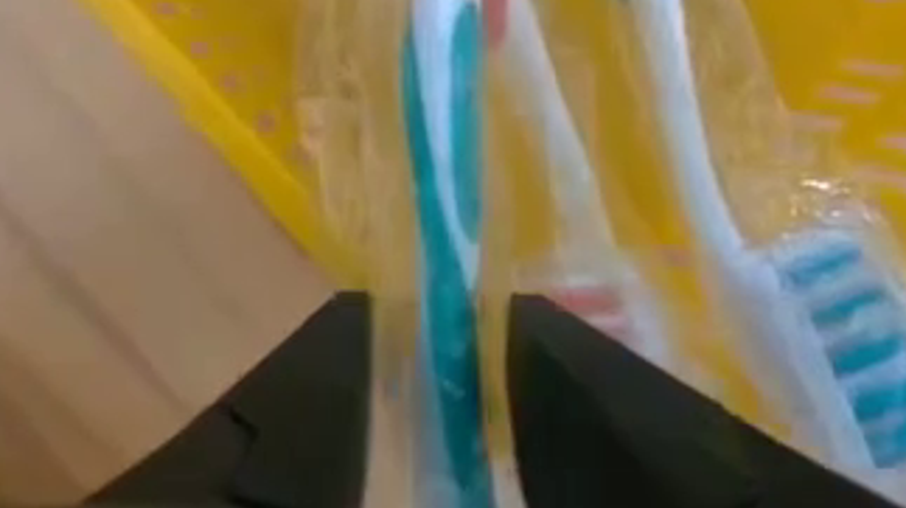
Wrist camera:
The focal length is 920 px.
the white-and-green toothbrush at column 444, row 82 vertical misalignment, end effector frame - Up by 1.1 inches
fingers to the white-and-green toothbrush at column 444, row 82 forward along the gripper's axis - 0.3 inches
